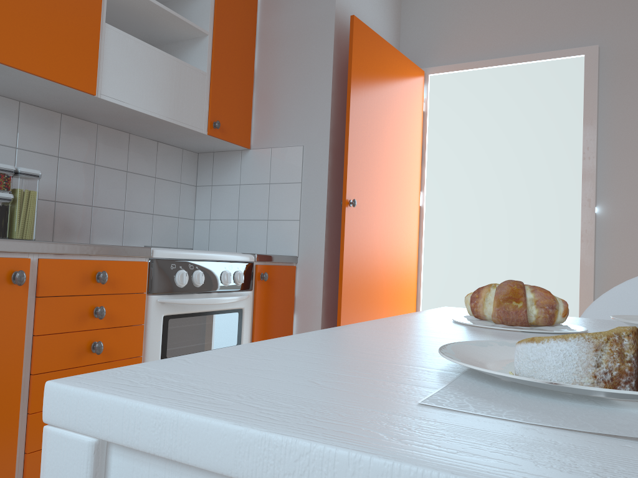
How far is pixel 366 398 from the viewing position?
30 centimetres

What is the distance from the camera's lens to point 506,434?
0.81 ft

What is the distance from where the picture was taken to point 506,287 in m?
0.71

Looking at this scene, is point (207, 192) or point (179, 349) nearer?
point (179, 349)

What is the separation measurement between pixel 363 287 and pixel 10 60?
1.78m

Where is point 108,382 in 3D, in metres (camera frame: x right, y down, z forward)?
(-0.11, 0.08, 0.31)

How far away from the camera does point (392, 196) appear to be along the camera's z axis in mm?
3007

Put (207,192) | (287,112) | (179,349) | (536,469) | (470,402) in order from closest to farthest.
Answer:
(536,469) → (470,402) → (179,349) → (287,112) → (207,192)

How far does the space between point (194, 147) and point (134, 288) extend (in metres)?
1.30

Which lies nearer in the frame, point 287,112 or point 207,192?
point 287,112

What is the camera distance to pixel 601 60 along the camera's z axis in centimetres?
294

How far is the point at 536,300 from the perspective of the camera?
0.69 m

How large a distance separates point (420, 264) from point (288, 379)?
3.06 meters

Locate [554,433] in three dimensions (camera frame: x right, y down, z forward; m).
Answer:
(0.11, 0.09, 0.25)

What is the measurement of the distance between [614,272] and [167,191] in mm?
2343

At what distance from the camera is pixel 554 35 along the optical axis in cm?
306

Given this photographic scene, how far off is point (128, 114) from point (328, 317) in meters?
1.30

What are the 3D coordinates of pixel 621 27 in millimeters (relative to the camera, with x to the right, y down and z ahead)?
(1675, -1078, 2900)

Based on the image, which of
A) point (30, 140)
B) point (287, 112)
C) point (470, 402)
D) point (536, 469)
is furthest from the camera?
point (287, 112)

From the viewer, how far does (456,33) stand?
3.33m

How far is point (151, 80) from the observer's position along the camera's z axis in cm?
228

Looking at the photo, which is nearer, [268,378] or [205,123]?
[268,378]

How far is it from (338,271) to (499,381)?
2.42 metres
